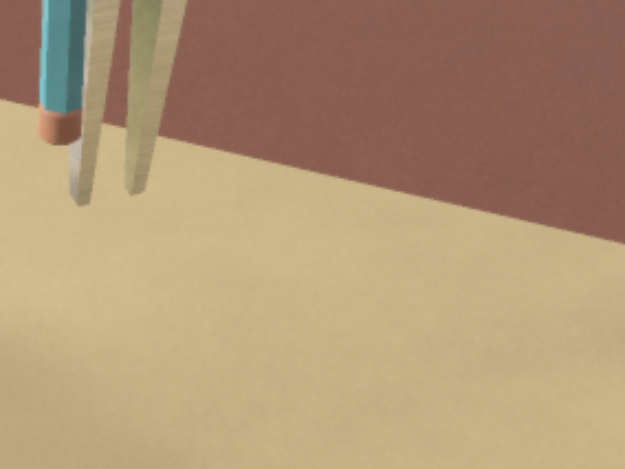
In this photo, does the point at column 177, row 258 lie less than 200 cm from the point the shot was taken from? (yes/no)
yes
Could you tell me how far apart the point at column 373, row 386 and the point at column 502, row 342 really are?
about 6.0 cm
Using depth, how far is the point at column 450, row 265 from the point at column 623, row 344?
about 7.9 cm
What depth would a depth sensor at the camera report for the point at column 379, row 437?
about 103.5 cm
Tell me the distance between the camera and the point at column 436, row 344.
about 109.1 cm
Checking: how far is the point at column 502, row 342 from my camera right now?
about 109.6 cm
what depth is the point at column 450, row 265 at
about 114.2 cm
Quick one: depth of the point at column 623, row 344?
about 110.1 cm
